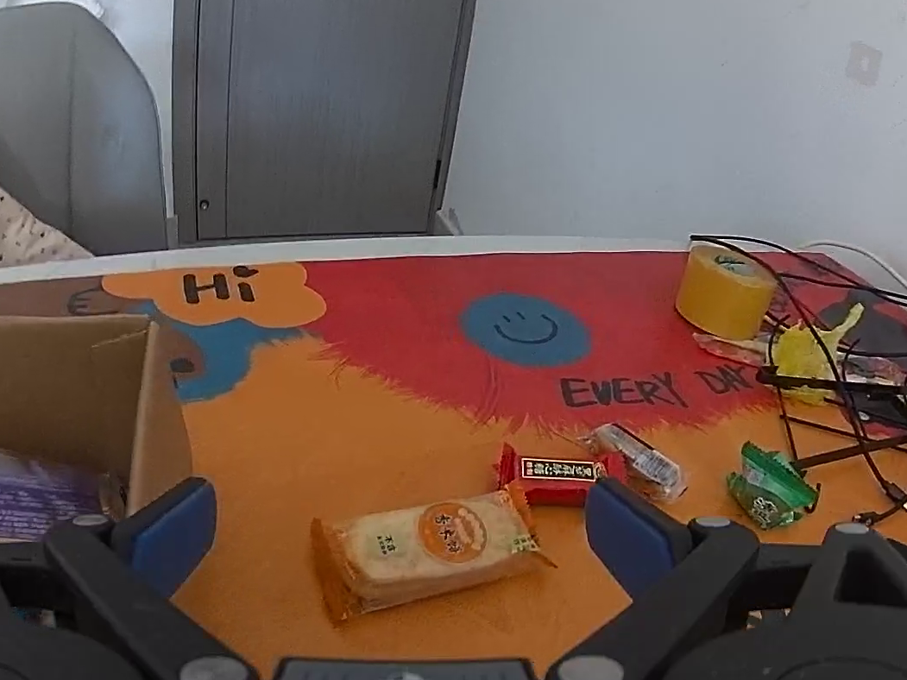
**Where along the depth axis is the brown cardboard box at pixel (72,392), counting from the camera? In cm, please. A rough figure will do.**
24 centimeters

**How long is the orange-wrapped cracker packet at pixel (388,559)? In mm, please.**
98 millimeters

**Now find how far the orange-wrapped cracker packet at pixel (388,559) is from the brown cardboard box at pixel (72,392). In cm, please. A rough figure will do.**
15 centimeters

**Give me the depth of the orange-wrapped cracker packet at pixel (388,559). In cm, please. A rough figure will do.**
25 centimeters

